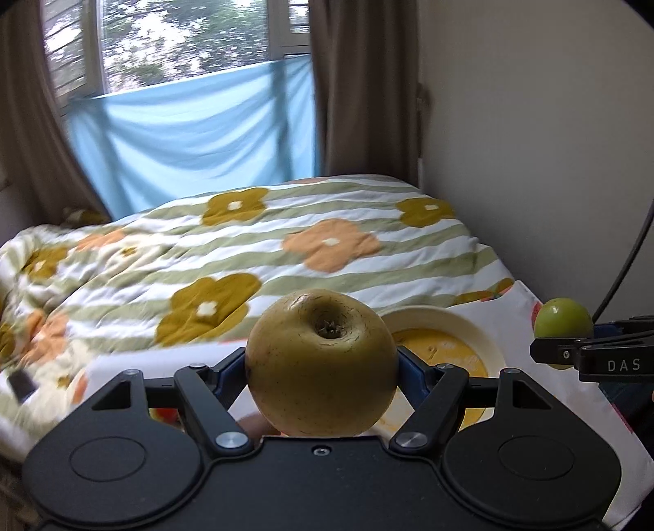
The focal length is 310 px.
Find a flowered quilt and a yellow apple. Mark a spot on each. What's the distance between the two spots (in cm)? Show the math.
Flowered quilt: at (180, 271), depth ≈ 86.6 cm
Yellow apple: at (321, 356), depth ≈ 10.6 cm
Gap across the image ≈ 43.9 cm
Depth gap = 86.6 − 10.6 = 76.0 cm
Total distance = √(gap across the image² + depth gap²) = √(43.9² + 76.0²) = 87.8 cm
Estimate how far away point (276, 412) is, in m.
0.110
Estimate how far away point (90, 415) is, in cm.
5.9
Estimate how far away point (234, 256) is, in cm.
88.3
